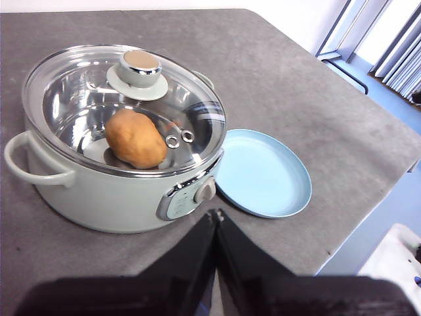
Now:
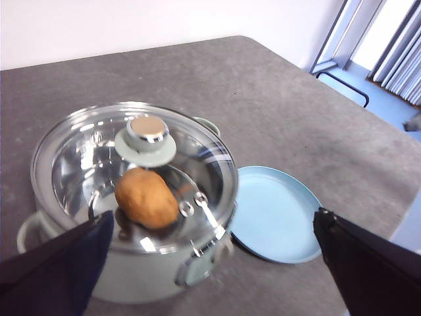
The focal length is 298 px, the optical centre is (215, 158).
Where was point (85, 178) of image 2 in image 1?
[78, 116]
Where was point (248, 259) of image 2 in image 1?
[230, 212]
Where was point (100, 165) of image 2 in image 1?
[94, 107]
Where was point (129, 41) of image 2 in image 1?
out of view
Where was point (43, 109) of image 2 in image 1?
[40, 54]
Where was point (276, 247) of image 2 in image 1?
[259, 203]
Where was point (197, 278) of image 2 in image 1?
[178, 214]
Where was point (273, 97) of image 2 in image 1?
[272, 71]
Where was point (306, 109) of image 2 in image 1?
[303, 85]
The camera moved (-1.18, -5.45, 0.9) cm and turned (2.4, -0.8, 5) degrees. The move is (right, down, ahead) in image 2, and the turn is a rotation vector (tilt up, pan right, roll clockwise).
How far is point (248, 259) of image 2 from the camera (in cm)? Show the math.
In image 1: (230, 212)
Lens distortion: small
Corrected for the turn = (230, 212) rotated by (-2.4, 0.8, -5) degrees = (240, 223)
Shift in y = 223 − 259 = -36 px
Pixels from centre = 223 − 158 = 65 px
Depth = (focal length × move down − pixels from centre × move ahead) / shift = (298 × (-5.45) − 65 × 0.9) / (-36) = (-1624.1 − 58.5) / (-36) = -1682.6 / (-36) = 46.7 cm
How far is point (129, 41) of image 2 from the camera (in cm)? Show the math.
In image 1: out of view, so can't triangulate
Depth ≈ 87.4 cm
